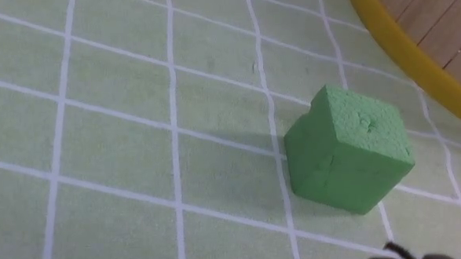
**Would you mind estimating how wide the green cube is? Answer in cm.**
5.1 cm

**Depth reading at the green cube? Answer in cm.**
27.2 cm

